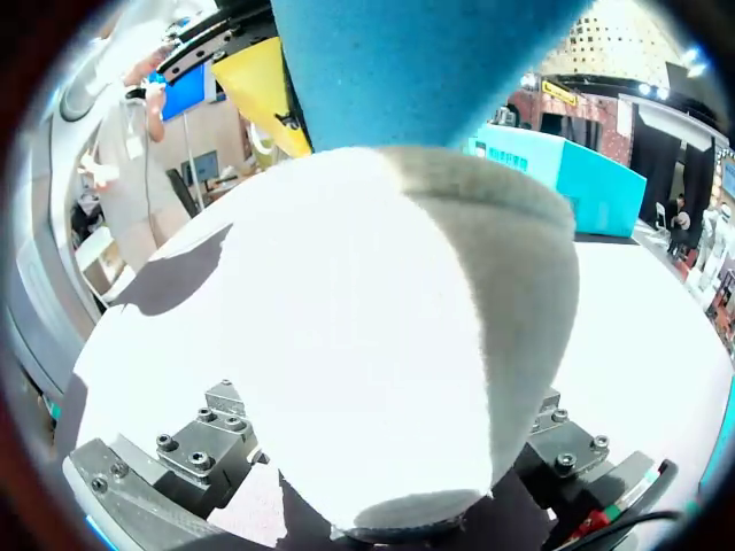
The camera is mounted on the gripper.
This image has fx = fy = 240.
Q1. Please tell me the depth of pixel (229,183) as seen from the camera.
A1. 228.5 centimetres or so.

Q2. Say the depth of pixel (383,257).
A2. About 3.8 centimetres from the camera.

Q3. How much further away from here is pixel (552,162) than pixel (214,294)?
A3. The gap is 4.9 centimetres.

Q4. What's the distance to pixel (221,131) from the camera position?
A4. Close to 257.9 centimetres.

